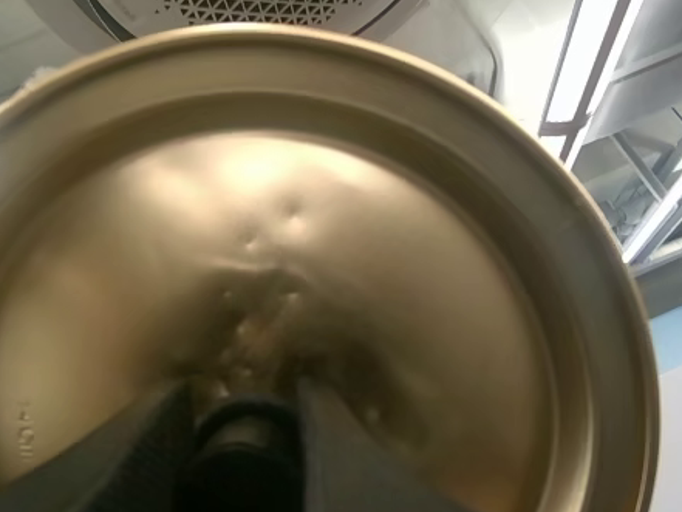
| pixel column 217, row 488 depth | 11.0 centimeters |
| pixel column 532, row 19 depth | 221.5 centimeters |
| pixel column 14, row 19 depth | 248.0 centimeters |
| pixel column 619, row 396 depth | 13.7 centimeters |
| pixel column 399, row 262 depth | 13.7 centimeters |
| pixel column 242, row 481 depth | 11.0 centimeters |
